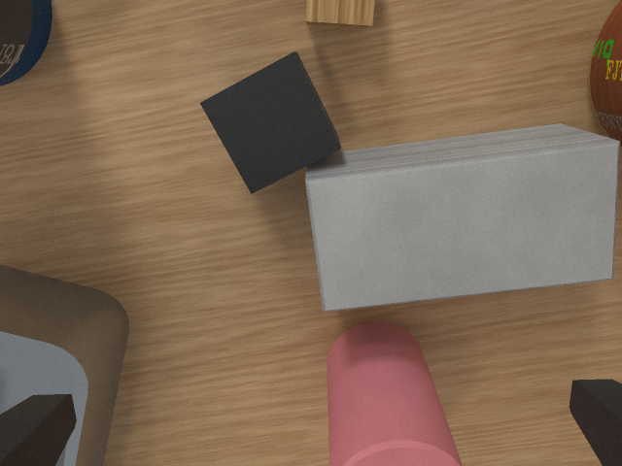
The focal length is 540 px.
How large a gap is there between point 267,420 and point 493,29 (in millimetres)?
198

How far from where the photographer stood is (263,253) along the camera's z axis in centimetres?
23.4

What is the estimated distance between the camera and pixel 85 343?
20.7cm

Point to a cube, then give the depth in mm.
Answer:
[272,122], 182 mm

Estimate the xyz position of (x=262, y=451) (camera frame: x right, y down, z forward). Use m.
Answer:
(-0.024, 0.108, 0.267)

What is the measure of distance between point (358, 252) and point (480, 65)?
9.0 centimetres

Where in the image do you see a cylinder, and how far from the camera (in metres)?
(384, 402), 0.187 metres

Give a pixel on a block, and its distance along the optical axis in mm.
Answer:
(464,216), 179 mm

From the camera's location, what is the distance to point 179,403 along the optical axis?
0.259 metres

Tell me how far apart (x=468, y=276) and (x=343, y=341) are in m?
0.073

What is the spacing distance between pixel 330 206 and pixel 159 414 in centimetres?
14.9

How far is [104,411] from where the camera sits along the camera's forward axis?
0.240 m

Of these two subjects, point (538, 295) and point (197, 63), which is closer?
point (197, 63)

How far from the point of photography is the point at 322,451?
0.267 m

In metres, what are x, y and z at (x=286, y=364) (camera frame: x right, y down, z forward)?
(-0.011, 0.061, 0.252)

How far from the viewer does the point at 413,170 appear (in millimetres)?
175

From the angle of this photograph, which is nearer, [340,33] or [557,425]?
[340,33]

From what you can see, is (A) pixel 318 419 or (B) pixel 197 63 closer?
(B) pixel 197 63

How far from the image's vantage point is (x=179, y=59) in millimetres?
209

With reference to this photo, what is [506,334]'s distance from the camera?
245 mm
